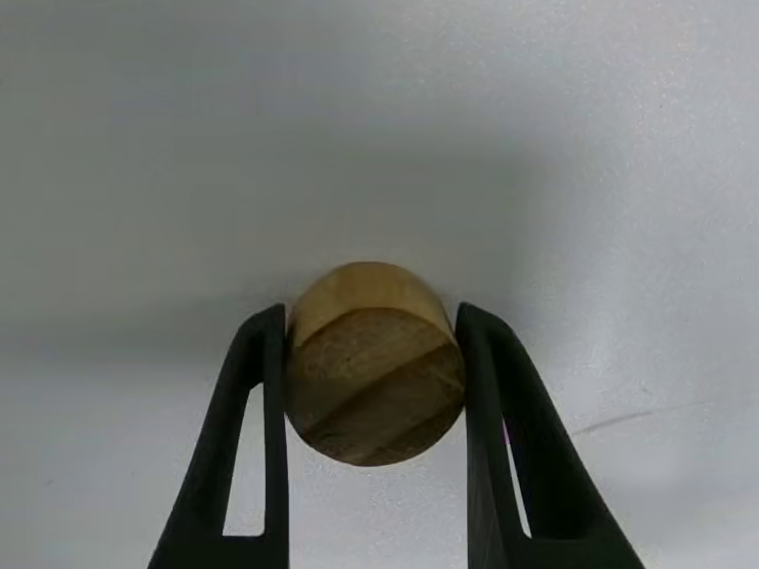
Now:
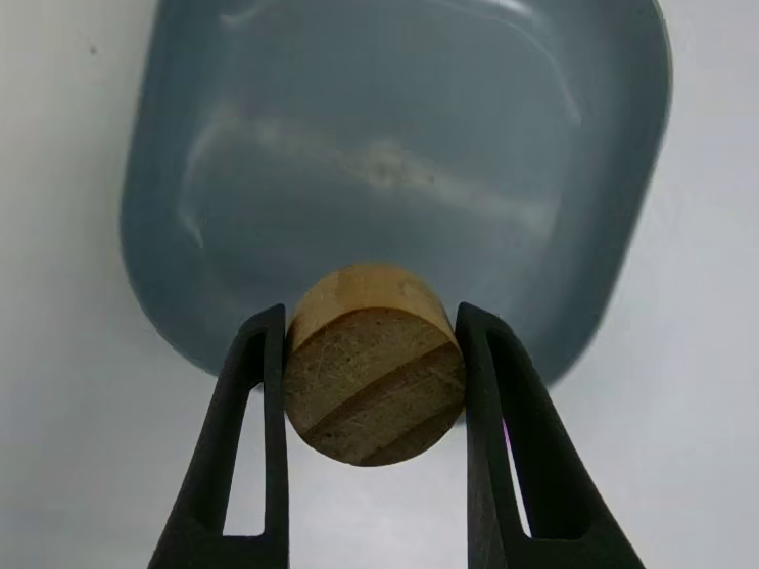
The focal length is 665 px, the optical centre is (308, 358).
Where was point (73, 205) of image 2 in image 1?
out of view
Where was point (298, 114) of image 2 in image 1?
out of view
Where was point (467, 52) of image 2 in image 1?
out of view
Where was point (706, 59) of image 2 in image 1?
out of view
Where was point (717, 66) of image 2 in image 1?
out of view
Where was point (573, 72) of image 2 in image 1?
out of view
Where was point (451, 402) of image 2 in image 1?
on the gripper
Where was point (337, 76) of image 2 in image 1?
out of view
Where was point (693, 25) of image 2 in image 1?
out of view
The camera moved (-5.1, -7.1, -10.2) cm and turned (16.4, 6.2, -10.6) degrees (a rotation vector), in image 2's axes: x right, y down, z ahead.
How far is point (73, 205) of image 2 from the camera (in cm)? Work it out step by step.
Match in image 1: out of view, so can't triangulate
Depth ≈ 19.5 cm
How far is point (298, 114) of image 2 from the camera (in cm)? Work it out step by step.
Match in image 1: out of view, so can't triangulate
Depth ≈ 19.1 cm
